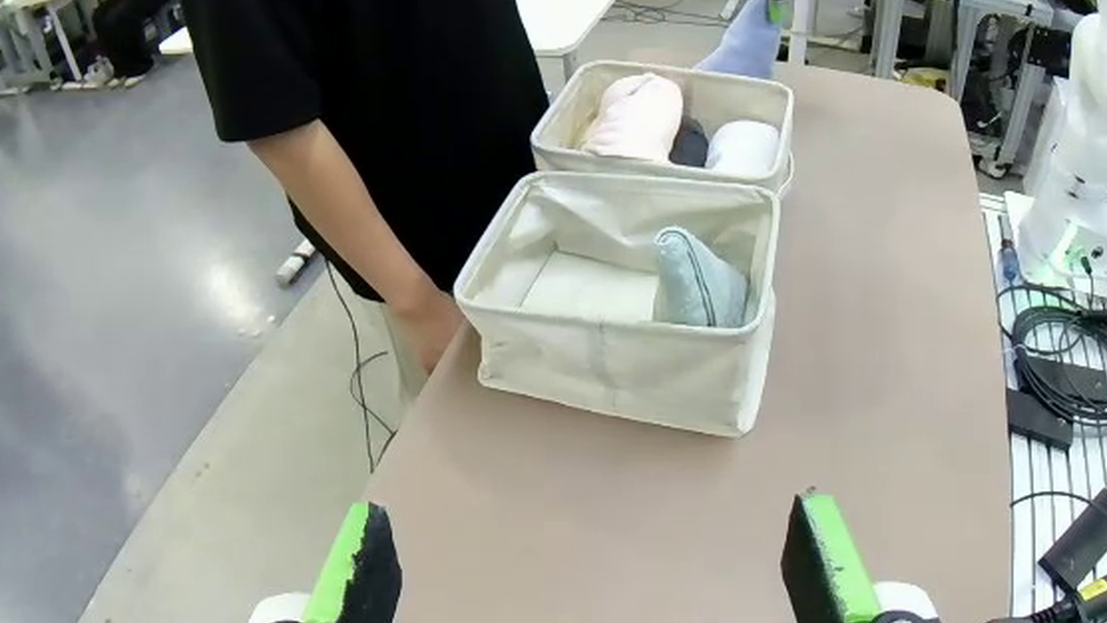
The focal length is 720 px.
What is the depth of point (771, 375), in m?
0.712
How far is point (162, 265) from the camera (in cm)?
234.9
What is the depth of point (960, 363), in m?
0.701
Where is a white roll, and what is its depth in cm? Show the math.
Location: (743, 148)
Opposite edges: (710, 144), (777, 153)
Apparent size = sqrt((777 - 710)^2 + (153 - 144)^2) = 68 px
True size: about 8.5 cm
Depth = focal length * true size / apparent size = 720 * 8.5 / 68 = 90.0 cm
